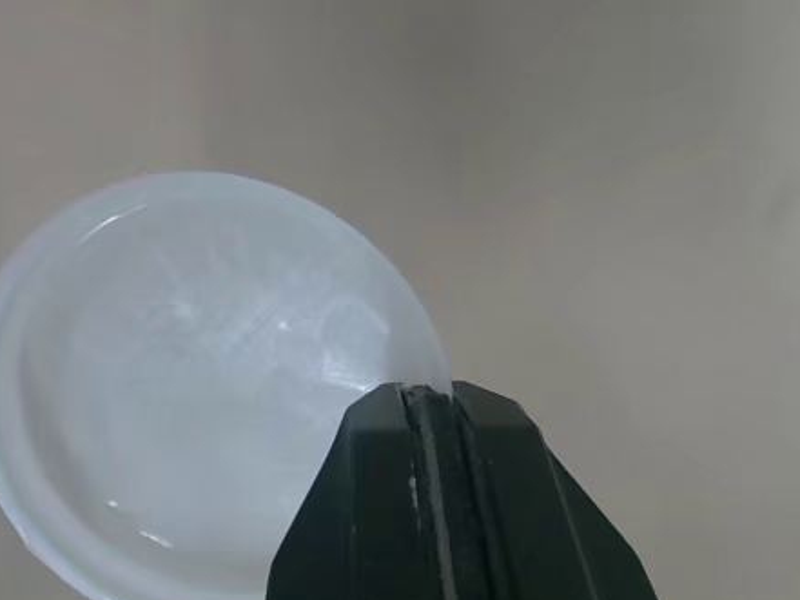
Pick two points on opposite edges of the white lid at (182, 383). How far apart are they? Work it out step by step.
Actual size ≈ 6.6 cm
Endpoints: (46, 561), (318, 207)
Apparent size = √((318 − 46)² + (561 − 207)²) = 446 px
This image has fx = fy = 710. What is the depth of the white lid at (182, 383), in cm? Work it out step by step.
Depth = focal length × actual size / apparent size = 710 × 6.6 / 446 = 10.5 cm
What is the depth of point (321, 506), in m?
0.07
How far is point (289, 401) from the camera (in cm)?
11.1
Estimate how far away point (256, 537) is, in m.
0.11
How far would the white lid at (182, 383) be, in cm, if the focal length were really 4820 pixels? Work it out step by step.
Depth = focal length × actual size / apparent size = 4820 × 6.6 / 446 = 71.3 cm
